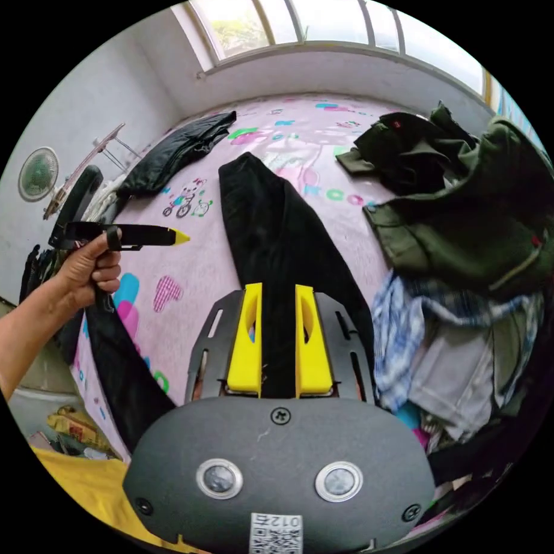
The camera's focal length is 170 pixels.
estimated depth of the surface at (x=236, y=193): 36 centimeters.
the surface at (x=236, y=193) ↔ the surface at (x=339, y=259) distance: 28 centimeters.
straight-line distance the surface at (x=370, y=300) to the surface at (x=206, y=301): 27 centimeters.
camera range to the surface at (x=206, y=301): 28 centimeters.
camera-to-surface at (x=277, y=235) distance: 30 centimeters.
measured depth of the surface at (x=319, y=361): 7 centimeters.
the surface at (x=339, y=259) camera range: 26 centimeters.
